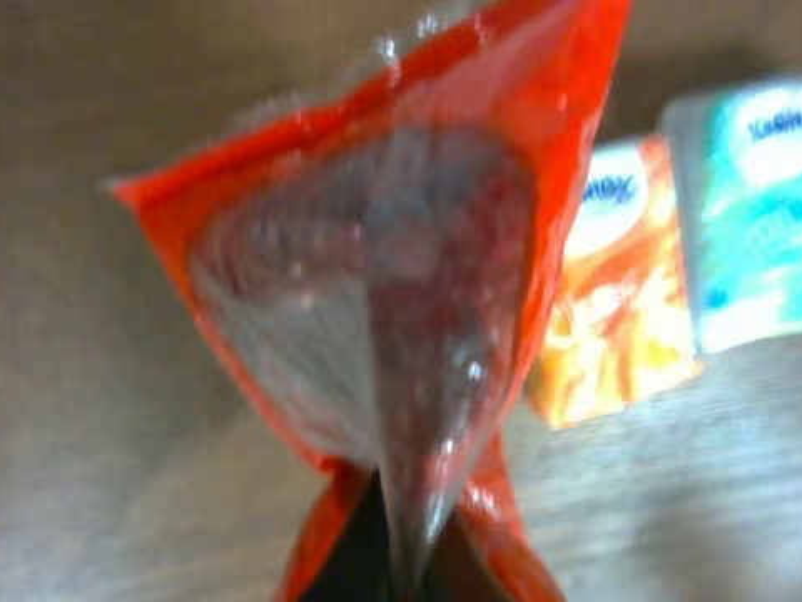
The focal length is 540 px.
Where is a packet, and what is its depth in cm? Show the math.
Pixel: (617, 350)
Opposite edges: (587, 184), (616, 410)
Apparent size = √((616 - 587)² + (410 - 184)²) = 228 px
True size ≈ 7.1 cm
Depth = focal length · true size / apparent size = 540 · 7.1 / 228 = 16.8 cm
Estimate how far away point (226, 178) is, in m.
0.168
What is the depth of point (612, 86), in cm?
18.0
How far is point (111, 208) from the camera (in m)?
0.166
